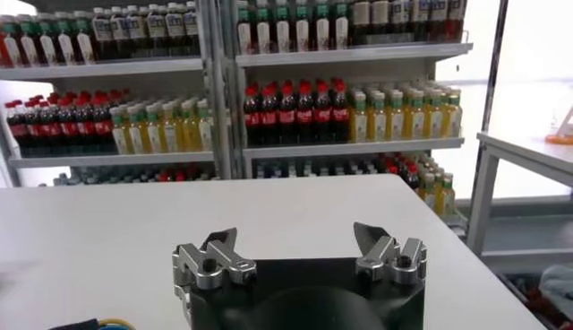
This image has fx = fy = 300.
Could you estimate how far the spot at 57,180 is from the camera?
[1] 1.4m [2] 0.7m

1

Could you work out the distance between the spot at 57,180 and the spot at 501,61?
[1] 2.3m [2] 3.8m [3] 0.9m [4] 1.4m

1

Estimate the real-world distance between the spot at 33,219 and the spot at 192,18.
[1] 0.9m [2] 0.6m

1

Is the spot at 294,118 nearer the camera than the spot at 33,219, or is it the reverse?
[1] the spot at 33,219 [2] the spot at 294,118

1

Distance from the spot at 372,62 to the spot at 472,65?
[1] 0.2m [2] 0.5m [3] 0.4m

2

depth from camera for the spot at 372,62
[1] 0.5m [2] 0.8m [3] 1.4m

3

